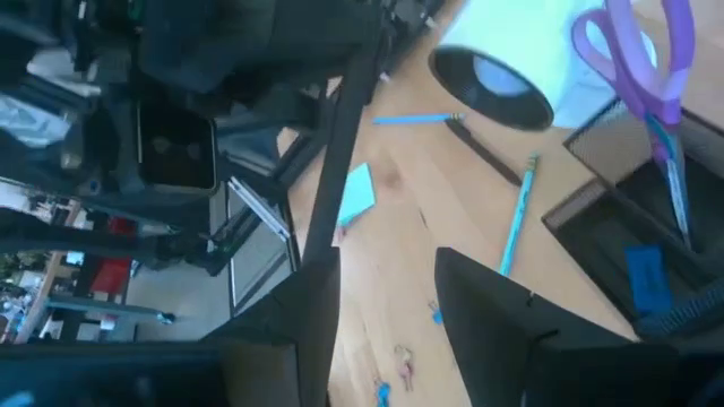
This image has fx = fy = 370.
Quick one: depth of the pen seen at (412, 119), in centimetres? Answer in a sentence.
The z-distance from the camera to the pen seen at (412, 119) is 52.4 cm.

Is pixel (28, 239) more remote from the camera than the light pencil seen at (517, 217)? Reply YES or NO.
YES

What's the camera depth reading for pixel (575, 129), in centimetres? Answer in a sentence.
The picture puts pixel (575, 129) at a depth of 33.7 cm.

